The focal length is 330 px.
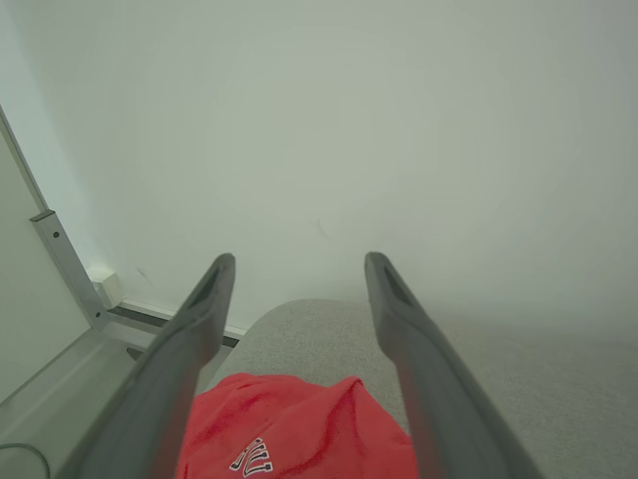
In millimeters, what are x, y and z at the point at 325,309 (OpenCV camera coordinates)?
(8, 91, 414)

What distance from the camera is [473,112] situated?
39.6 cm

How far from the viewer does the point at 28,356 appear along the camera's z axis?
0.612 m

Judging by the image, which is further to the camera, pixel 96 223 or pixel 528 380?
pixel 96 223

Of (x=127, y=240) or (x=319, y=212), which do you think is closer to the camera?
(x=319, y=212)

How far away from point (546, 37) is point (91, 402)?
3.310 feet

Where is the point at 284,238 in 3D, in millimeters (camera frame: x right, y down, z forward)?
(-61, -1, 561)

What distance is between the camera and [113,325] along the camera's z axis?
2.472 ft

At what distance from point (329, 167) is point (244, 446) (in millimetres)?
370

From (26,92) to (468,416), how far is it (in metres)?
0.810

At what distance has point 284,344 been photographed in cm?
36.5

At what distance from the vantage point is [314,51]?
16.44 inches

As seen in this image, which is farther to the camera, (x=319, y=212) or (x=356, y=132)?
(x=319, y=212)

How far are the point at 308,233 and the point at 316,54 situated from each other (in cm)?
25.7

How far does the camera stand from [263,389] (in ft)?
0.835

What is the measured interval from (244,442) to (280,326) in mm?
183

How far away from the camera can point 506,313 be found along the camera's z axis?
0.497 meters

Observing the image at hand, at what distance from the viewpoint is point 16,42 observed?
0.522 meters

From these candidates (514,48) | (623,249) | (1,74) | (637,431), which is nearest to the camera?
(637,431)

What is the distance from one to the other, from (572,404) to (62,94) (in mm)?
860

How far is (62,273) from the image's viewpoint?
0.650 meters

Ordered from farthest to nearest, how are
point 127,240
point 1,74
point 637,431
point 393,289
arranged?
point 127,240 > point 1,74 > point 637,431 > point 393,289

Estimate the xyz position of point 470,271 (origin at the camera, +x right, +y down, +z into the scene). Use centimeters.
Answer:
(22.0, 4.7, 48.5)
